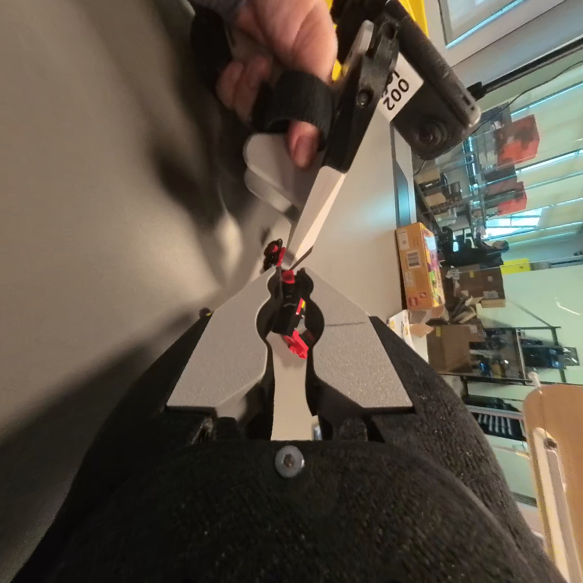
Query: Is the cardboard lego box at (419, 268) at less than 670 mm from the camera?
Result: Yes.
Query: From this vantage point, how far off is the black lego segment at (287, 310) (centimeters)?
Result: Roughly 18.5 cm.
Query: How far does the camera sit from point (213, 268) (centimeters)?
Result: Roughly 15.3 cm.
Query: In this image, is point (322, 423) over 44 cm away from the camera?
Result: No.
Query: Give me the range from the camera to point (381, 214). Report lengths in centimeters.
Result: Roughly 42.2 cm.
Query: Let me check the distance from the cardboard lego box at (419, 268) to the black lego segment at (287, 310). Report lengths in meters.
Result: Roughly 0.357 m.
